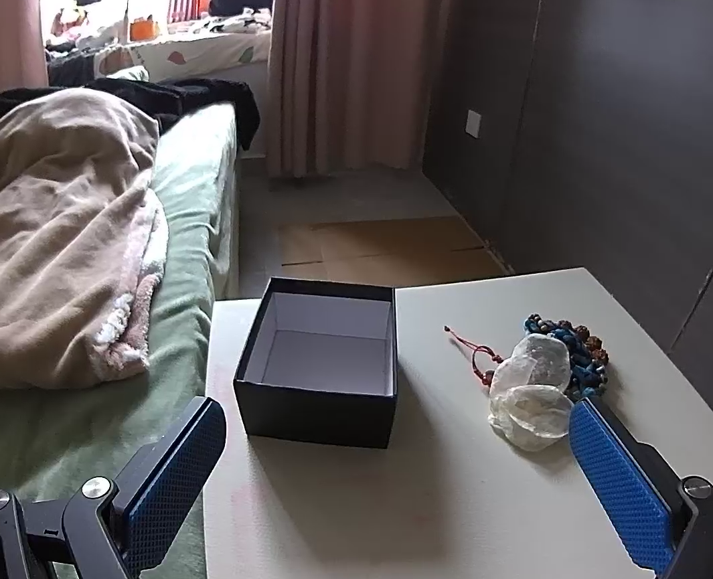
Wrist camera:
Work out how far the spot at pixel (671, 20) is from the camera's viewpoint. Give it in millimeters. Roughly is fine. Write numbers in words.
Four hundred ninety-seven millimetres.
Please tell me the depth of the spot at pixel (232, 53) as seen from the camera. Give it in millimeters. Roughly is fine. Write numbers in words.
One thousand four hundred fourteen millimetres.
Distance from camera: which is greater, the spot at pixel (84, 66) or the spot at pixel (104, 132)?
The spot at pixel (84, 66).
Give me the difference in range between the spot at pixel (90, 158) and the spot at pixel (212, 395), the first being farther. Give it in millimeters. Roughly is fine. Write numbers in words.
One hundred eighty-seven millimetres.
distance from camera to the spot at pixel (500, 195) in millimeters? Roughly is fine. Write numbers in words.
One thousand two hundred forty-eight millimetres.
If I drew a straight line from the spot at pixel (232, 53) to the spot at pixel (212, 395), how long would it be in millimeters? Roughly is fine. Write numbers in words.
One thousand five hundred fifty-nine millimetres.
